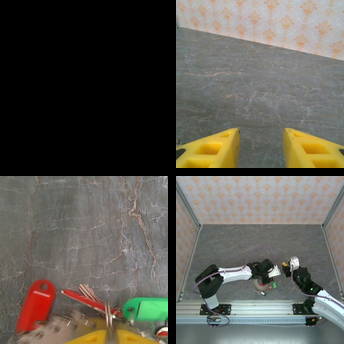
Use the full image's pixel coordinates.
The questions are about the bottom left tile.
measured fingertip distance to the green key at pixel (154, 308) (centimetres): 5.3
required lateral move for the red key at pixel (36, 305): left
